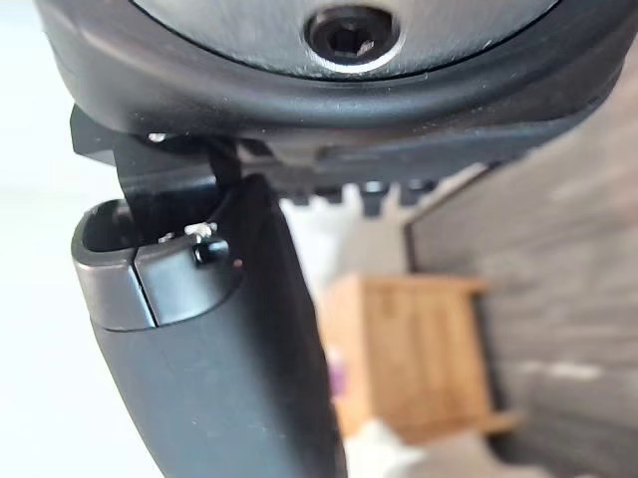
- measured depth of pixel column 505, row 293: 32in
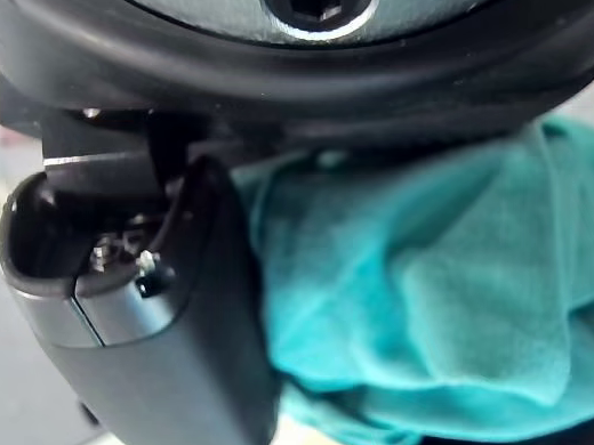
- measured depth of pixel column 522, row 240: 3in
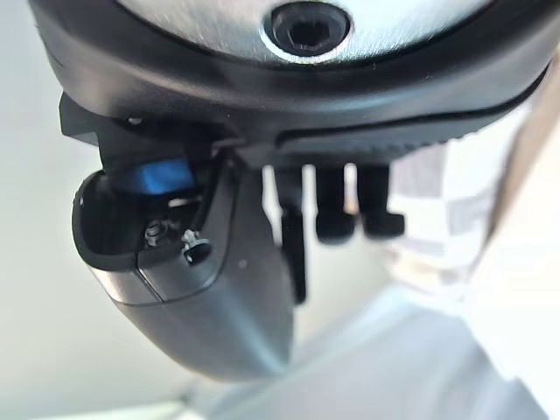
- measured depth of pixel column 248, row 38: 2in
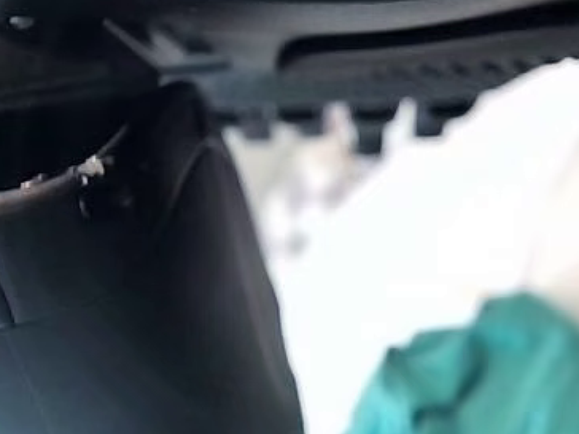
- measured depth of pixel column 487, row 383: 10in
